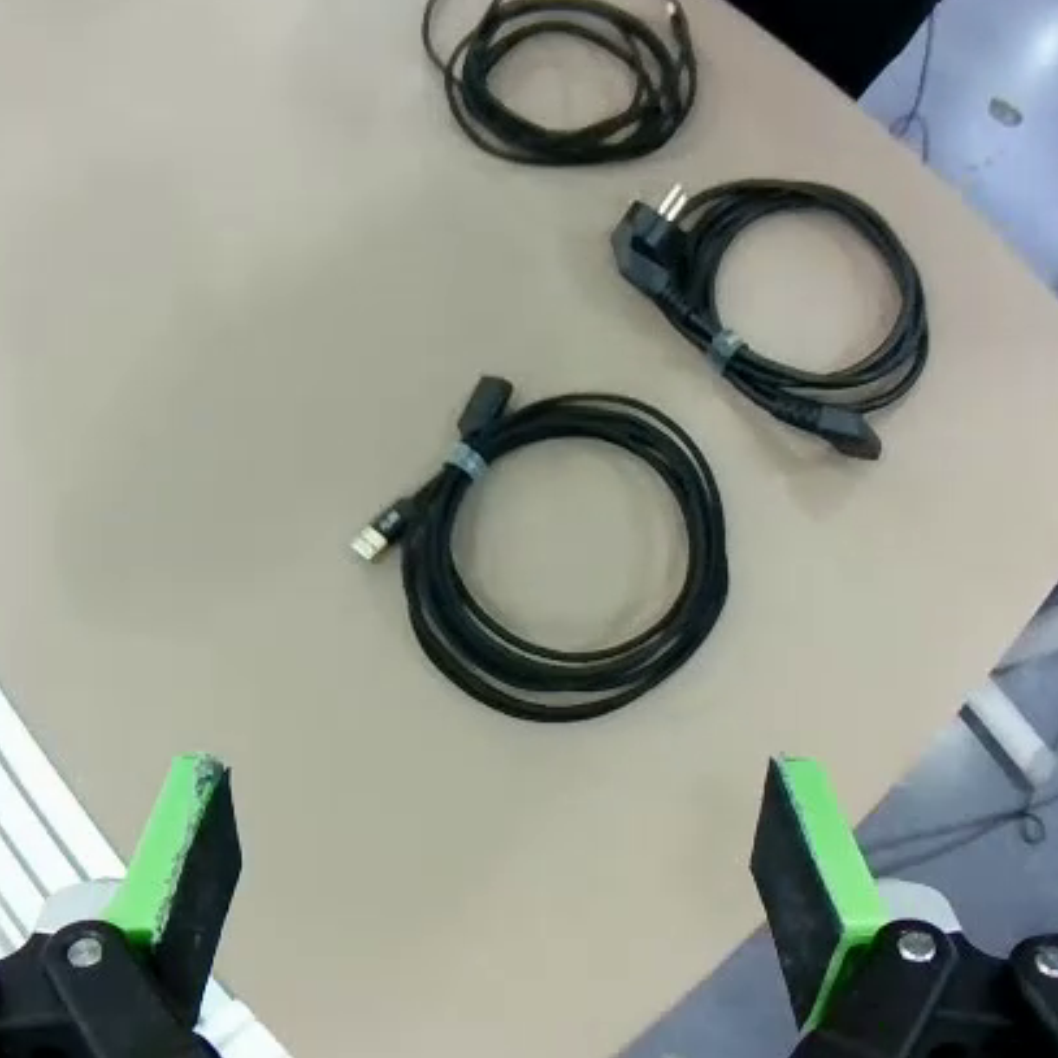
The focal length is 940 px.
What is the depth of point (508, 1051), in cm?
38.6
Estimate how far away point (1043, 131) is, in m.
1.638
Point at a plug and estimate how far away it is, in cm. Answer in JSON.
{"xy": [651, 248], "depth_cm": 45.2}
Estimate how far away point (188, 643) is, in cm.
43.0
